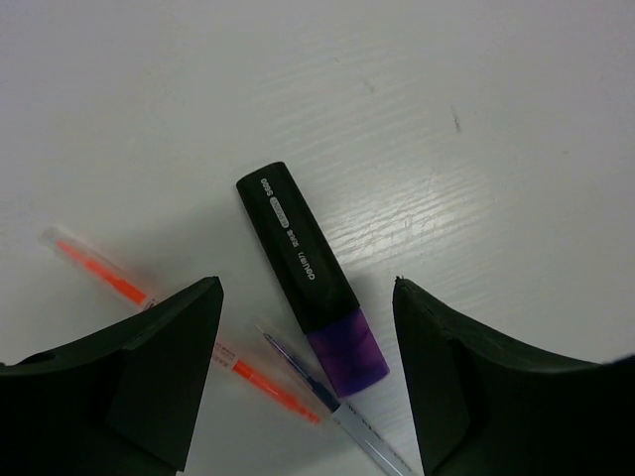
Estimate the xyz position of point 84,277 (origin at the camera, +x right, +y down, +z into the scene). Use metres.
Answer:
(-0.104, 0.017, 0.169)

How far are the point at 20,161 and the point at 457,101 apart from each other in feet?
0.657

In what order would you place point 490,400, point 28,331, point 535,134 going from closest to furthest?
point 490,400 → point 28,331 → point 535,134

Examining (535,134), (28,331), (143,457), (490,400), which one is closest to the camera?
(490,400)

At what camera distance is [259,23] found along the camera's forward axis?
179 mm

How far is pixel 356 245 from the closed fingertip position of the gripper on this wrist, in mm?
40

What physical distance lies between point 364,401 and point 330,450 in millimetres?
27

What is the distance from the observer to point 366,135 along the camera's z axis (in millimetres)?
181

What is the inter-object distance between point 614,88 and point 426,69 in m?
0.096

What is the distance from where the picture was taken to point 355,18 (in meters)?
0.182

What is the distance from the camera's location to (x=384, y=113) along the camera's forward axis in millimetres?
182

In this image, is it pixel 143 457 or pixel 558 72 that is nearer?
pixel 143 457

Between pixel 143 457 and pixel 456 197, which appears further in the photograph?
pixel 456 197

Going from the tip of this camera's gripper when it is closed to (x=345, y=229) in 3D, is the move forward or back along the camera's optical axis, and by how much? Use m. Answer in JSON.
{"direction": "forward", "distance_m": 0.030}

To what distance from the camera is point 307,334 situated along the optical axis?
168 millimetres

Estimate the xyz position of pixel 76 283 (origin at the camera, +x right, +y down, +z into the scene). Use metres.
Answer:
(-0.107, 0.020, 0.169)

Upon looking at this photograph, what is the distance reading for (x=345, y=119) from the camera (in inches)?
7.10

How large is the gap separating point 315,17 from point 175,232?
119mm

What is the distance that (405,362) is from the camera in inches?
5.06

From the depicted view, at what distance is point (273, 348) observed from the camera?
0.570ft

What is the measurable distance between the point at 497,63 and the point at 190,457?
0.761 feet

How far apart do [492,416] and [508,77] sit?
0.176m

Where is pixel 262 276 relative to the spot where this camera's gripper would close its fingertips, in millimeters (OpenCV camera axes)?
(-20, -1, 26)

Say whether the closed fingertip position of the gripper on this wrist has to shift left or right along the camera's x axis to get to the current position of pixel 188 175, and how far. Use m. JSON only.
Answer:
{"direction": "left", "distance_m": 0.053}

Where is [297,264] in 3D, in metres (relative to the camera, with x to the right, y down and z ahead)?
(-0.010, 0.011, 0.165)

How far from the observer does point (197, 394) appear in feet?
0.407
